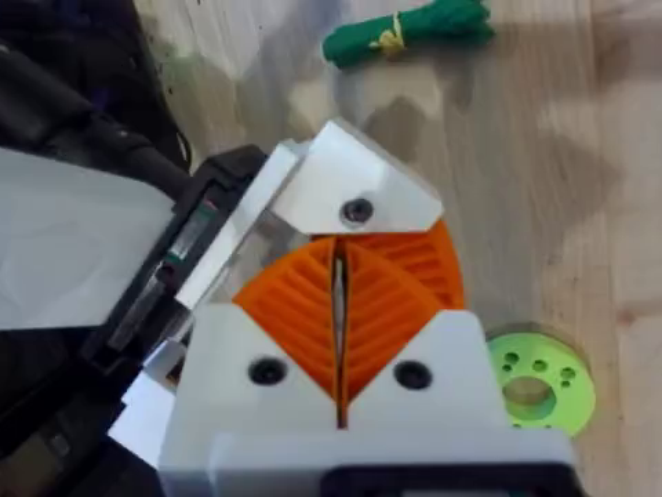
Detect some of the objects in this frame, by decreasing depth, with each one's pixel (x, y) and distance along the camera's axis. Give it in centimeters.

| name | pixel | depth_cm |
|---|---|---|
| lime green plastic disc | [567, 405] | 35.5 |
| green cloth bundle | [440, 21] | 29.3 |

